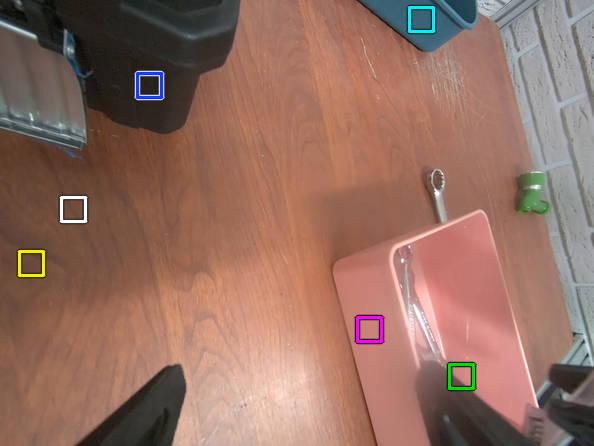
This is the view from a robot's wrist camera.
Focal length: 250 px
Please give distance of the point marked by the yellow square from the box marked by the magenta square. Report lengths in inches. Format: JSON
{"value_in": 9.3}

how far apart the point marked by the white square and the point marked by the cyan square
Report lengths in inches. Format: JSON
{"value_in": 17.3}

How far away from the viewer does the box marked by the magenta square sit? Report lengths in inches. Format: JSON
{"value_in": 8.5}

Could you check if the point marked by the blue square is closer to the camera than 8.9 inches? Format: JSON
{"value": true}

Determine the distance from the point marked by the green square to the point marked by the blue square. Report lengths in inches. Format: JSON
{"value_in": 15.9}

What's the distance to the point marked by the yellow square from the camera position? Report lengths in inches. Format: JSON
{"value_in": 5.9}

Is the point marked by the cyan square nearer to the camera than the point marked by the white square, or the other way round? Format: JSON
{"value": "point marked by the white square"}

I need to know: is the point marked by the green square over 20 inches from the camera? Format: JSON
{"value": false}

